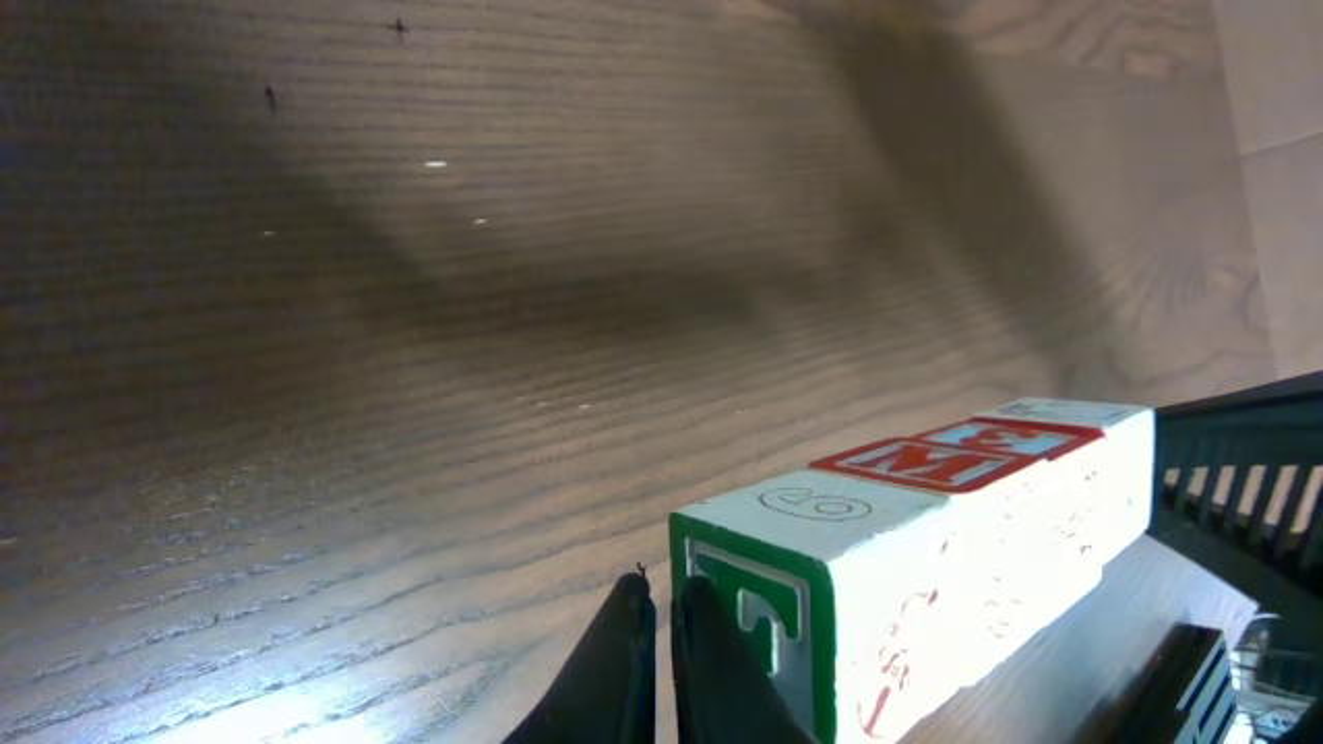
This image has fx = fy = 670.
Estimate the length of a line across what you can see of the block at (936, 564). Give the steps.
Actual size: about 4.2 cm
Endpoints: (891, 438), (977, 679)
Size in pixels = sqrt((977 - 891)^2 + (679 - 438)^2) = 256 px
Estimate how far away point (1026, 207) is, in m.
0.38
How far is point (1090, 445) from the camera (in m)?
0.12
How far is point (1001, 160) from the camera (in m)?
0.36
